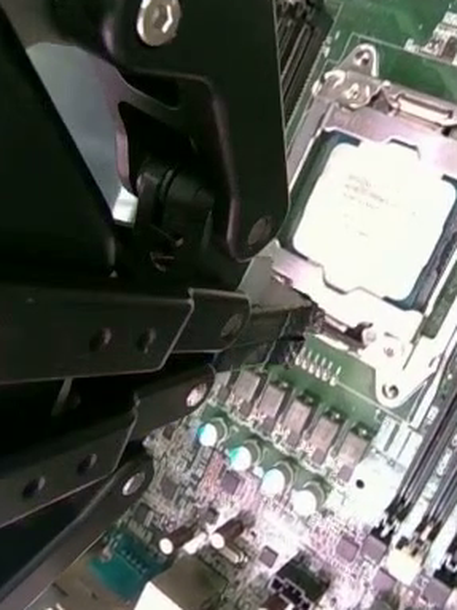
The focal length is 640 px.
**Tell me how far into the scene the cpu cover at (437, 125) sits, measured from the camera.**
18.9 centimeters, roughly.

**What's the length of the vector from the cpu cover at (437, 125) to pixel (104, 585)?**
Somewhere around 19.9 centimeters.

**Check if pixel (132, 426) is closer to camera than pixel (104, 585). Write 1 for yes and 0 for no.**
1

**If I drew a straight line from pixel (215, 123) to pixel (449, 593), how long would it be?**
That's roughly 15.1 centimeters.

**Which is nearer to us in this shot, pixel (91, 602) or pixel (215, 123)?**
It's pixel (215, 123).

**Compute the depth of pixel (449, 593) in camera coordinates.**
Roughly 17.7 centimeters from the viewpoint.

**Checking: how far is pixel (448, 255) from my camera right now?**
18.9 centimeters, roughly.

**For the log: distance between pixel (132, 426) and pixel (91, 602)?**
Approximately 15.7 centimeters.

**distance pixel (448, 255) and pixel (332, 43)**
approx 8.3 centimeters

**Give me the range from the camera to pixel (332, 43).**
I'd say 21.0 centimeters.

